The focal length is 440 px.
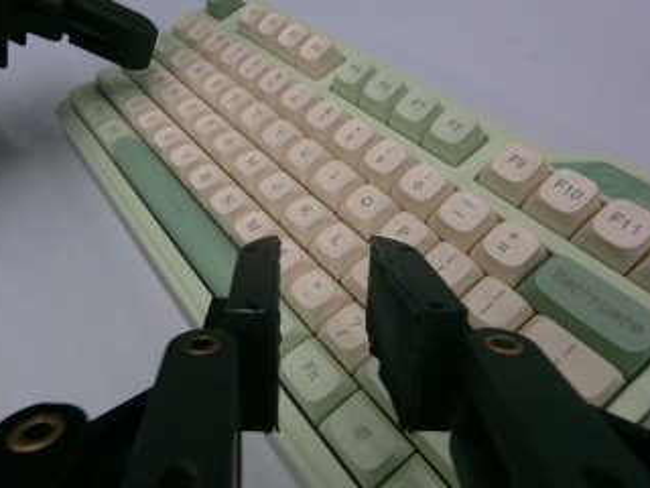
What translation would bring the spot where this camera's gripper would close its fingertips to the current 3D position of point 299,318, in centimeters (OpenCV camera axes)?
(-0.8, 1.9, 4.1)

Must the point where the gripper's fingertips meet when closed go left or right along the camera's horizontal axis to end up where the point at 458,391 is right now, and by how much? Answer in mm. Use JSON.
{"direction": "right", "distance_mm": 24}

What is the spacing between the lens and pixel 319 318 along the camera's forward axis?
0.483 feet

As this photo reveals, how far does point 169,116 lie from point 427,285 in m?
0.19

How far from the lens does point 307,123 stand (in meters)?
0.20

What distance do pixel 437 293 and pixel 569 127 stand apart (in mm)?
181

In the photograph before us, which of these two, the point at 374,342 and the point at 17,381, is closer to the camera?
the point at 374,342

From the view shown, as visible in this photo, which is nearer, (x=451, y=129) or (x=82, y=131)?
(x=451, y=129)

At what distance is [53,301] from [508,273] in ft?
0.64

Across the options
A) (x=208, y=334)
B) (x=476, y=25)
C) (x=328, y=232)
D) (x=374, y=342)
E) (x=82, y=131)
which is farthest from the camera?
(x=476, y=25)

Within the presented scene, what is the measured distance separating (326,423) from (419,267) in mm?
66

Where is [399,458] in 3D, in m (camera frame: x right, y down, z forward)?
(0.020, 0.058, 0.122)

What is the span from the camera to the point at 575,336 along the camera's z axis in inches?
5.27

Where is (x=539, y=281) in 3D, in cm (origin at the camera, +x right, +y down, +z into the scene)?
(6.4, 1.1, 13.9)

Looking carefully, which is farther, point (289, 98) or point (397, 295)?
point (289, 98)

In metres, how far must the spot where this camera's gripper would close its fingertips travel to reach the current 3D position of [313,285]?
0.04

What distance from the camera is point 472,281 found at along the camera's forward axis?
14.6 centimetres

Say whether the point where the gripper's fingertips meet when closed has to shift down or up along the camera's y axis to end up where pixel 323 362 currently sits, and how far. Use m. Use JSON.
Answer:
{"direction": "down", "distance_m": 0.031}

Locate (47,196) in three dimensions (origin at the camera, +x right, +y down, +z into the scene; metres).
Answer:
(-0.159, -0.027, 0.239)

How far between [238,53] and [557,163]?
16.2cm

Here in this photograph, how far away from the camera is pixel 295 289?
0.15m

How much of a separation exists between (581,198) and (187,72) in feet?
0.65

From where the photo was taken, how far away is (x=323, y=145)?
193mm

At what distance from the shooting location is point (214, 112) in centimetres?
21.6

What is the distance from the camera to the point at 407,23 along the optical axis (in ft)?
0.94

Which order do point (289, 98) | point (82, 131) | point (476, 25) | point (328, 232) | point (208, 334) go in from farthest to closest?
point (476, 25), point (82, 131), point (289, 98), point (328, 232), point (208, 334)

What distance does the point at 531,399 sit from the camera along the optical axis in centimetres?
6.0
